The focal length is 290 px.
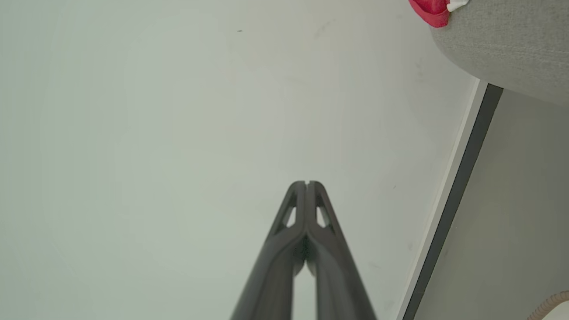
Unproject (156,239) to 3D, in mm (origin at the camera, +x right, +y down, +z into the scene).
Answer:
(-355, 218, 797)

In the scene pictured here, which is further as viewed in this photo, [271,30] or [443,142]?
[443,142]

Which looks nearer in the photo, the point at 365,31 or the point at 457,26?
the point at 457,26

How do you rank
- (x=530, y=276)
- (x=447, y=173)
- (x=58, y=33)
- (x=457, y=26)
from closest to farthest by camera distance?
1. (x=457, y=26)
2. (x=530, y=276)
3. (x=58, y=33)
4. (x=447, y=173)

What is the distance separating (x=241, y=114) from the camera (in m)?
0.650

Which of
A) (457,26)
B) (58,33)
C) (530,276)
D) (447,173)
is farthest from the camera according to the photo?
(447,173)

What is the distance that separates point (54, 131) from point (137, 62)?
0.875ft

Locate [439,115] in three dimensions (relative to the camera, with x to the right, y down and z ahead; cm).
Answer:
(36.1, -10.6, 64.2)

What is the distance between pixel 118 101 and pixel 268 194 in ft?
1.288

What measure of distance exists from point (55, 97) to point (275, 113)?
1.557 feet

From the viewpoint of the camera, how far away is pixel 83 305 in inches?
35.54

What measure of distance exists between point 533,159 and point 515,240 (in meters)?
0.177

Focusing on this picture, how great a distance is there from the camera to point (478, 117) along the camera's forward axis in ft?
2.071

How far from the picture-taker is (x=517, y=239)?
54.3 cm

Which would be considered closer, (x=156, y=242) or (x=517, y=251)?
(x=517, y=251)

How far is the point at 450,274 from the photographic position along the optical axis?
29.75 inches

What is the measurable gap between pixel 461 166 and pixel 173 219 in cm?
76.5

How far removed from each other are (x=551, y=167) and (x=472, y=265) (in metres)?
0.319

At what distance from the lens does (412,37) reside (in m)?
0.577

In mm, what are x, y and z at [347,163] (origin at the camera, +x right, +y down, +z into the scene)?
(152, 8, 694)

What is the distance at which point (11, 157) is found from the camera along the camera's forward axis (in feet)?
2.299

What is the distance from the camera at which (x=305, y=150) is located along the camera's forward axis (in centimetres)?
68.2

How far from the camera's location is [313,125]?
2.155 feet
